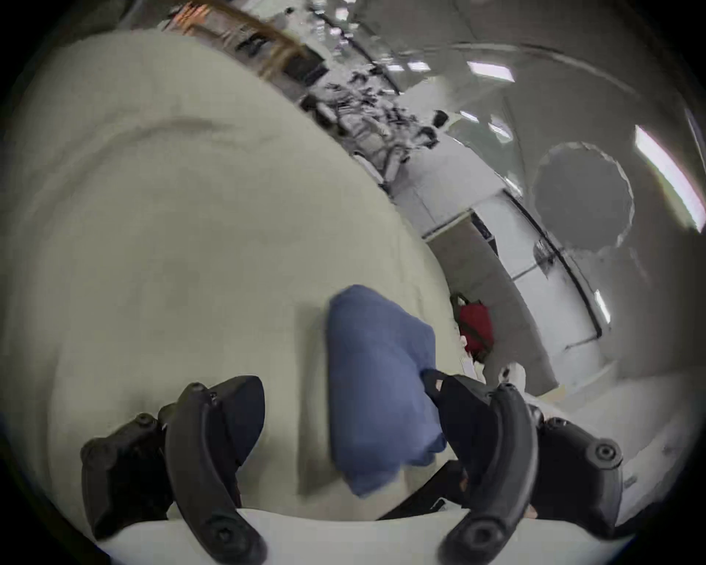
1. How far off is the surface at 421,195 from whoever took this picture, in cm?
301.9 cm from the camera.
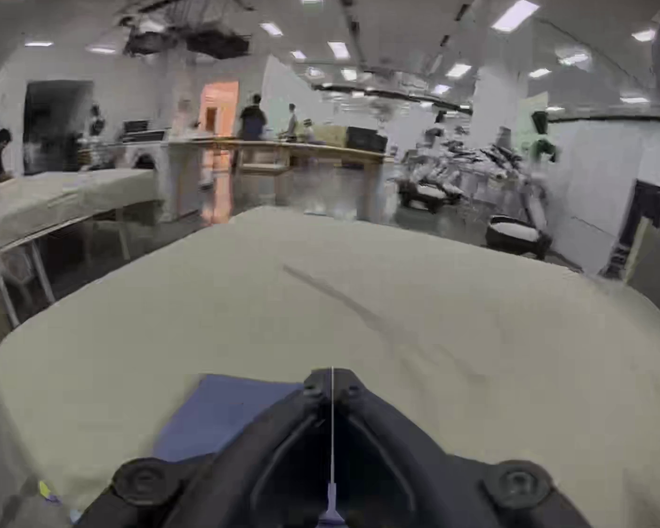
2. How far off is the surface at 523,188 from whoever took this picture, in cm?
213.0 cm from the camera.
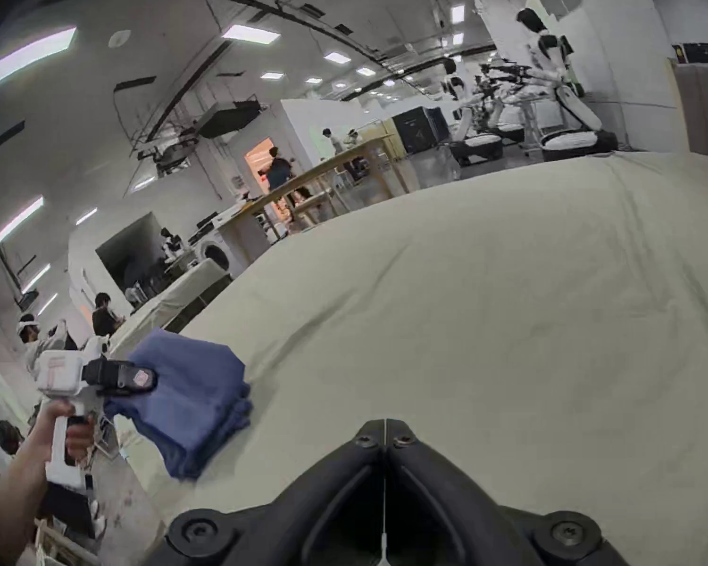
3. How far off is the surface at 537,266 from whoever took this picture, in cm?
30.5 cm from the camera.
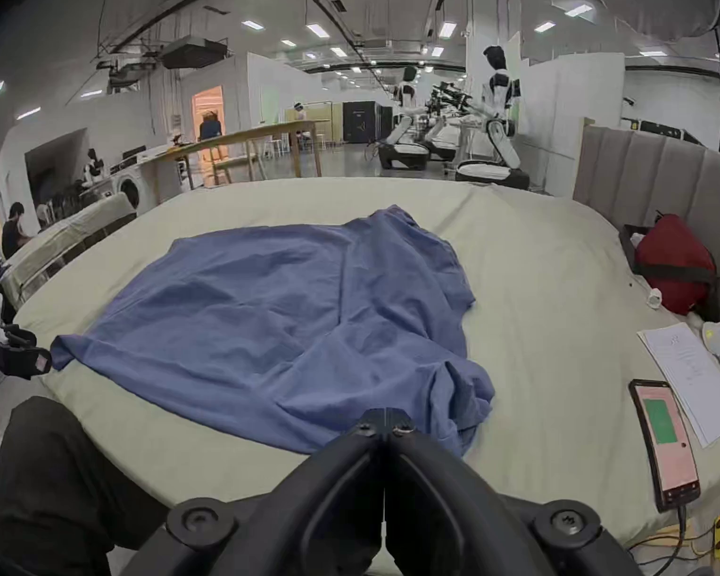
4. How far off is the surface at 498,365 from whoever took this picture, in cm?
25.0 cm from the camera.
